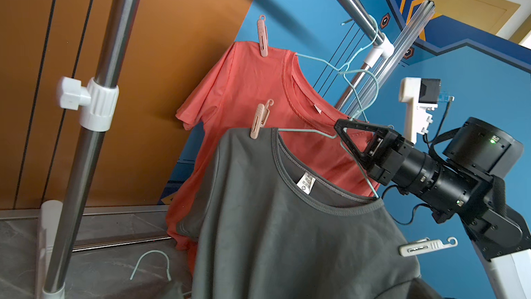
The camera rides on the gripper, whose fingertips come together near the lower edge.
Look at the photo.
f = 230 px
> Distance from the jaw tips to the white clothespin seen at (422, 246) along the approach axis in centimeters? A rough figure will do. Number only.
18
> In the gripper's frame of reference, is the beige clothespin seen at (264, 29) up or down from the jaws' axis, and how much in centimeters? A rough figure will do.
10 up
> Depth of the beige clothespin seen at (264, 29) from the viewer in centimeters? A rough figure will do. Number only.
43
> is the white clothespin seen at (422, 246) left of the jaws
No.
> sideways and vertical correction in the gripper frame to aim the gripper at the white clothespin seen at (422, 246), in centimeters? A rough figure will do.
18 right / 16 down
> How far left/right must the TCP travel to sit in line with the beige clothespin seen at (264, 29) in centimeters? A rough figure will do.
6 left
